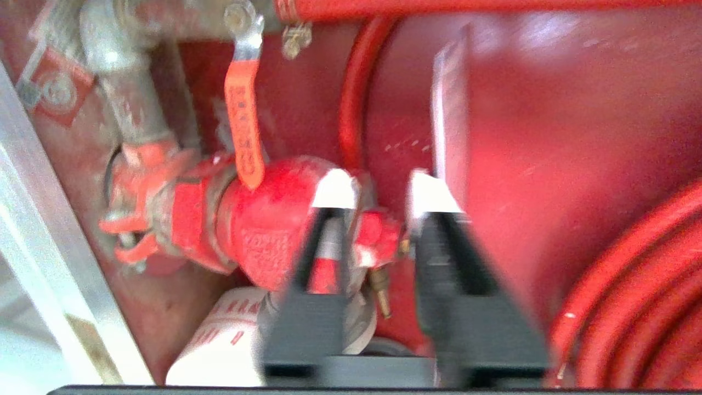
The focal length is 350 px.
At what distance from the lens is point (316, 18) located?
199mm

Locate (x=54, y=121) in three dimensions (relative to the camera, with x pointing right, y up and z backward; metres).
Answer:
(-0.206, 0.054, -0.240)

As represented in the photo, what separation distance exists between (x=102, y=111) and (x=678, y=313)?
430 millimetres

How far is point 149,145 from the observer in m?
0.272

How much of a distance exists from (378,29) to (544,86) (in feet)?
0.398

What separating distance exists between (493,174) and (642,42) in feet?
0.398

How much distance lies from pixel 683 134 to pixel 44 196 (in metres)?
0.422

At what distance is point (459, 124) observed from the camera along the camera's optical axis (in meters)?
0.266

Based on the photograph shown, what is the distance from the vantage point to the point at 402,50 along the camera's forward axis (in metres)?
0.263

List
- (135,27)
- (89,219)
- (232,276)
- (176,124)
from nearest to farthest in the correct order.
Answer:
(135,27) → (89,219) → (176,124) → (232,276)

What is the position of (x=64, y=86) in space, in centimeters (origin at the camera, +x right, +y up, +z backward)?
(-20.3, 7.9, -24.4)

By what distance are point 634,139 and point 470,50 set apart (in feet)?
0.413

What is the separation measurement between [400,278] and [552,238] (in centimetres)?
14.3

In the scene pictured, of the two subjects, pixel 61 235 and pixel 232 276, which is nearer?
pixel 61 235

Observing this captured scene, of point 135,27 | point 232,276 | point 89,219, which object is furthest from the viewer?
point 232,276

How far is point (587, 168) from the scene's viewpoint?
0.832ft

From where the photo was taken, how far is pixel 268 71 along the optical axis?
1.020 feet

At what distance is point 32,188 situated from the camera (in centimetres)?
22.5

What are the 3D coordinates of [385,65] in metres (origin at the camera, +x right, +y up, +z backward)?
(0.025, 0.104, -0.272)

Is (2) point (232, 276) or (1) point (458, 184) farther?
(2) point (232, 276)

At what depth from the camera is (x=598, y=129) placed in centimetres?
24.0

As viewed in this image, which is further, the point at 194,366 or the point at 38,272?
the point at 194,366

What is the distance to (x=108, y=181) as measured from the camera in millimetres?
281
